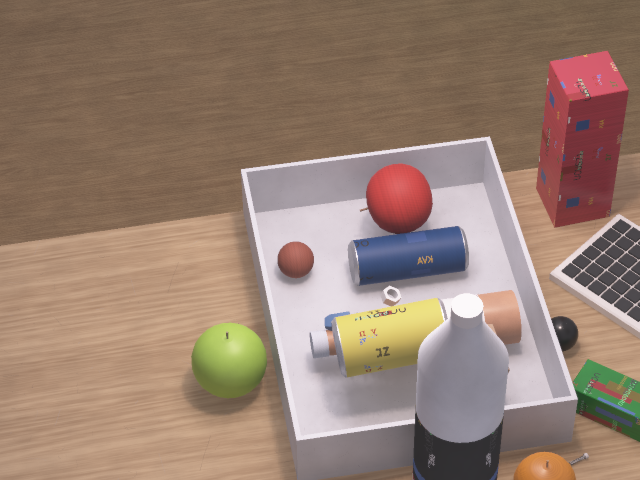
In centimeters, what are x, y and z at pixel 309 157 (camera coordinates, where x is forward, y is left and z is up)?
(331.9, 1.8, 14.4)

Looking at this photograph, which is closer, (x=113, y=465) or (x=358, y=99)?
(x=113, y=465)

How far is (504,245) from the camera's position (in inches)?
87.96

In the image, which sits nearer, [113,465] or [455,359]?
[455,359]

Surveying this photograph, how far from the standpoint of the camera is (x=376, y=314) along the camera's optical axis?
6.666 ft

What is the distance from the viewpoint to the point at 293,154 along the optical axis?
332.4cm

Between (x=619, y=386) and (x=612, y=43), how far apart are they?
1565 millimetres

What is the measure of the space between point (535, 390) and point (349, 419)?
209 millimetres

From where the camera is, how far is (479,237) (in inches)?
88.53

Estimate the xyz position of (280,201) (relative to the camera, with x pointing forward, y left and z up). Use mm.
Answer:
(2272, 47, 46)

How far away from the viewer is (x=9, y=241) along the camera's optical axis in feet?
10.472

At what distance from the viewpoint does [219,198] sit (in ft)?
10.676

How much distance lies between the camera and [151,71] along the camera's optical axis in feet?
11.392

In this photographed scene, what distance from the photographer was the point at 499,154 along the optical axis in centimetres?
331.9

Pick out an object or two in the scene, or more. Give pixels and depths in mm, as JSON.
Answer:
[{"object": "nut", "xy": [391, 292], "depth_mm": 2126}, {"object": "bottle", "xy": [460, 397], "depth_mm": 1807}]

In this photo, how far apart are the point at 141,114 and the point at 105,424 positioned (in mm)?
1393

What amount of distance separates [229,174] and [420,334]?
4.331ft

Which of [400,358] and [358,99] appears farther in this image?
[358,99]
